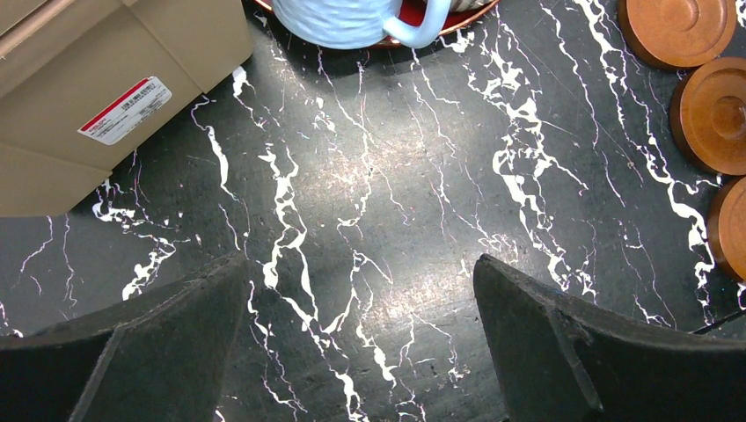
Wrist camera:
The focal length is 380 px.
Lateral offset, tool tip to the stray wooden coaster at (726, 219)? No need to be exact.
327 mm to the right
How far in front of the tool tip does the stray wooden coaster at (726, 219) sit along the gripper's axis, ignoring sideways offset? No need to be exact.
132 mm
